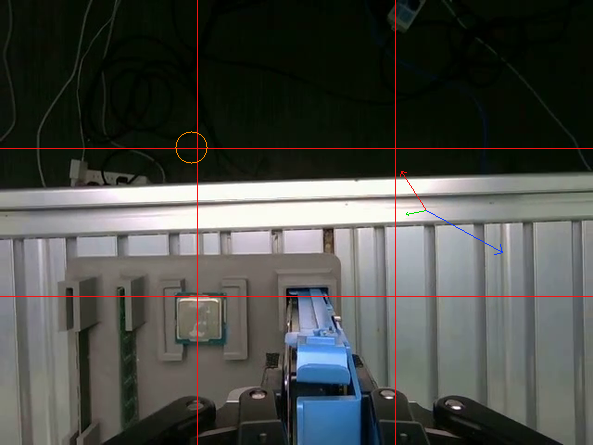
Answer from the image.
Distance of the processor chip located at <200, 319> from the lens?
roughly 26.4 cm
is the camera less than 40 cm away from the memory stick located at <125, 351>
yes
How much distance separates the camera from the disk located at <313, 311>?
roughly 19.5 cm
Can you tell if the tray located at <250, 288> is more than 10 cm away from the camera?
yes
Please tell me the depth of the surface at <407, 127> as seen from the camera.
roughly 112.6 cm
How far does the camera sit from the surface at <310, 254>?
roughly 28.1 cm
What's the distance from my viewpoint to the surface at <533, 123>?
roughly 113.8 cm
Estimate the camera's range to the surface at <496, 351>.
roughly 29.2 cm
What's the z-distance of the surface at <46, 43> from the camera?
roughly 111.2 cm
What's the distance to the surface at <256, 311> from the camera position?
roughly 27.6 cm
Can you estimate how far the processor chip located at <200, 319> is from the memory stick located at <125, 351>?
roughly 5.6 cm
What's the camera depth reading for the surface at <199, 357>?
roughly 27.6 cm
